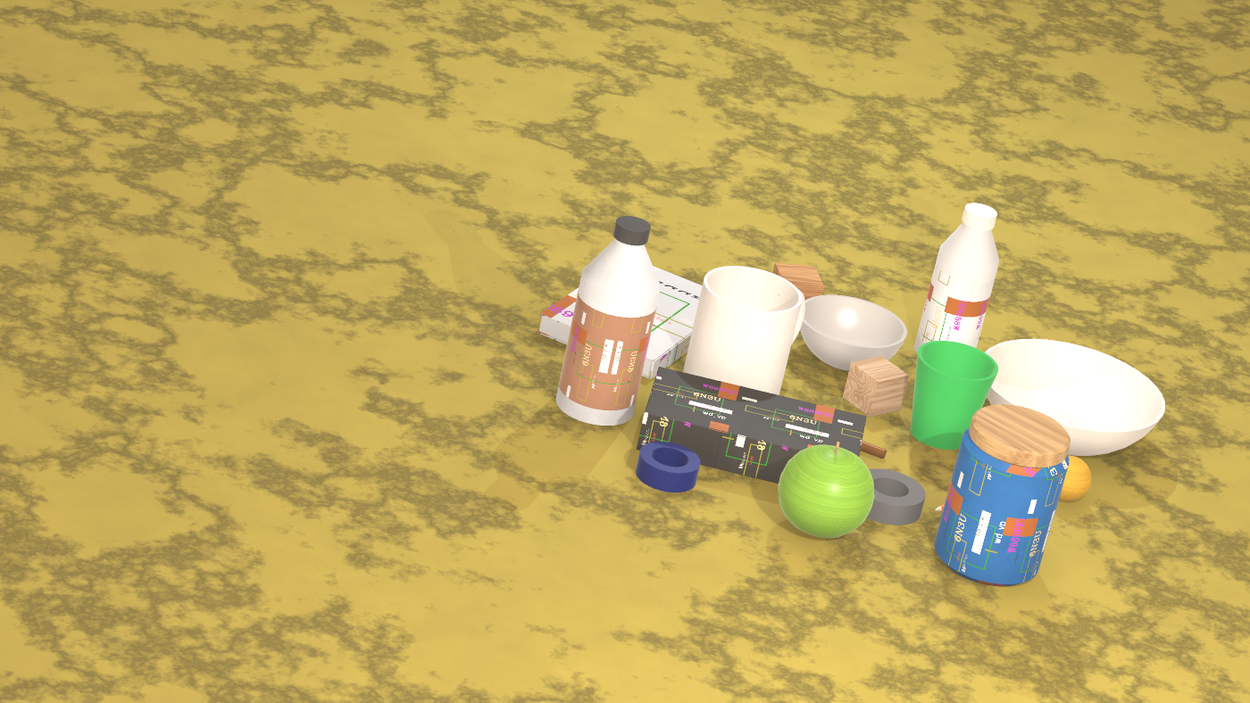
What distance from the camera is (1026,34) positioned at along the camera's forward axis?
13.304 ft

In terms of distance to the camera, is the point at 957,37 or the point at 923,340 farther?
the point at 957,37

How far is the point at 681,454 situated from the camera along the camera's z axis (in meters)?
2.953

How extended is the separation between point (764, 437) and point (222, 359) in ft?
1.526

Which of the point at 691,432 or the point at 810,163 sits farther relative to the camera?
the point at 810,163

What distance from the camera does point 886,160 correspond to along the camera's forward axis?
364.5 cm

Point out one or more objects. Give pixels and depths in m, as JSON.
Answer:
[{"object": "bowl", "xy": [1078, 392], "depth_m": 3.206}, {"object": "mug", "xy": [745, 327], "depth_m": 3.043}]

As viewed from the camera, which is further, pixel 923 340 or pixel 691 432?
pixel 923 340

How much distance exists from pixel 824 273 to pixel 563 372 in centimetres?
44.2

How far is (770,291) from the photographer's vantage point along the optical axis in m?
3.115

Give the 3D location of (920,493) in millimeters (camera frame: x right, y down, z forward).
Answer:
(251, 121, 2968)

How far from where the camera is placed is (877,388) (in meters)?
3.104

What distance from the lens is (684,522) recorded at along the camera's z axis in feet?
9.469

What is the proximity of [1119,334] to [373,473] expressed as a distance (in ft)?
2.825

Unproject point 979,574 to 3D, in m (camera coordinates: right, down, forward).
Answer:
(0.291, 0.183, 2.880)

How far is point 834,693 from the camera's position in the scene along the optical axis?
2.694m

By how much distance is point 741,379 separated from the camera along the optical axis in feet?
10.059

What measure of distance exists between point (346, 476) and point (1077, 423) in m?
0.718
